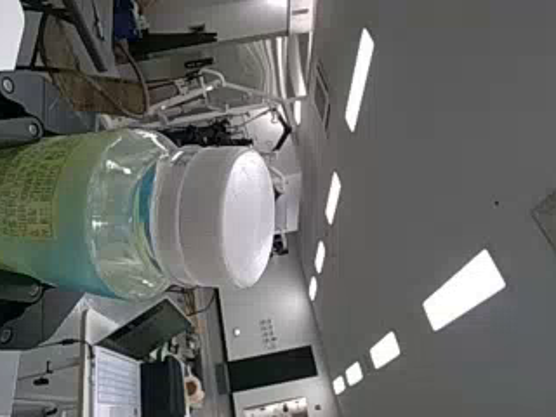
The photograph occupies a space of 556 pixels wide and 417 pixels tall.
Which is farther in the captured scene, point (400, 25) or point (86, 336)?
point (400, 25)

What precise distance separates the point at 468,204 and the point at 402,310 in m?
1.614

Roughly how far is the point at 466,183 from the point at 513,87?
28.32 inches

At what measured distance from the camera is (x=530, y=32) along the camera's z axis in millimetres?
2035

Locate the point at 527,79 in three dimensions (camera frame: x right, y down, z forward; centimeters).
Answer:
(133.2, -69.5, 210.0)

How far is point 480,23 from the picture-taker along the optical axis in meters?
2.372

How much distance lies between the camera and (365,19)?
12.691ft

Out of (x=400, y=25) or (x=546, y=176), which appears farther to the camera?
(x=400, y=25)

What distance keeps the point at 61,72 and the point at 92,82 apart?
0.552ft

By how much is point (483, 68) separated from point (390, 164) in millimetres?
1449

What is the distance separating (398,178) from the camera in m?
3.659

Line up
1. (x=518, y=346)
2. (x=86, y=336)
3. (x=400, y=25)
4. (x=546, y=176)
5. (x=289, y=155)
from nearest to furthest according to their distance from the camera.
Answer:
1. (x=86, y=336)
2. (x=546, y=176)
3. (x=518, y=346)
4. (x=400, y=25)
5. (x=289, y=155)

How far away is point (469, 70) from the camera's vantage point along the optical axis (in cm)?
251.7

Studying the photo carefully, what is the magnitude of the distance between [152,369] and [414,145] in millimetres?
2804

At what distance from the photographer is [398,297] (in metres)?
3.954

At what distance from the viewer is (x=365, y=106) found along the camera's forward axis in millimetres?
4129

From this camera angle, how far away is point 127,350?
116.3 cm

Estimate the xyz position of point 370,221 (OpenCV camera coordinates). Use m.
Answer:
(1.057, 0.150, 4.415)

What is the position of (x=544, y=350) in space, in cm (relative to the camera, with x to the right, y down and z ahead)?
(150.6, 80.4, 223.4)

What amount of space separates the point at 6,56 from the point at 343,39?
437.7 centimetres

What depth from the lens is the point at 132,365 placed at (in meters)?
1.240

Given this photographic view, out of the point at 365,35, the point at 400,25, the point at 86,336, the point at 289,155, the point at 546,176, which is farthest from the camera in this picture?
the point at 289,155

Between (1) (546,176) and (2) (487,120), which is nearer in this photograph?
(1) (546,176)
